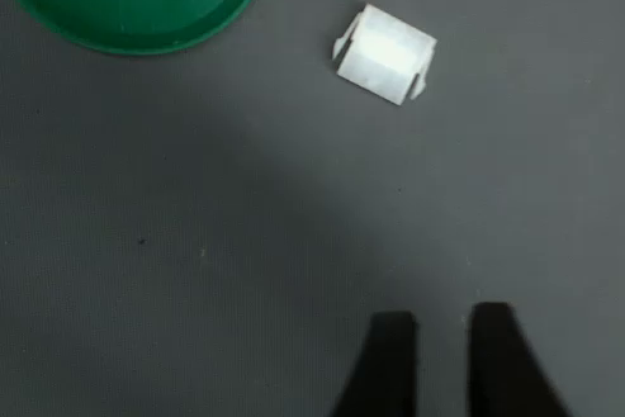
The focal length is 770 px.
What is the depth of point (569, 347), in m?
0.278
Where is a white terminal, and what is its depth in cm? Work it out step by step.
Pixel: (389, 53)
Endpoints: (344, 34), (425, 76)
Size in the image = √((425 − 344)² + (76 − 34)²) = 91 px
Actual size ≈ 3.0 cm
Depth = focal length × actual size / size in the image = 770 × 3.0 / 91 = 25.4 cm
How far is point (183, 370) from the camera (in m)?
0.269
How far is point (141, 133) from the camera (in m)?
0.253
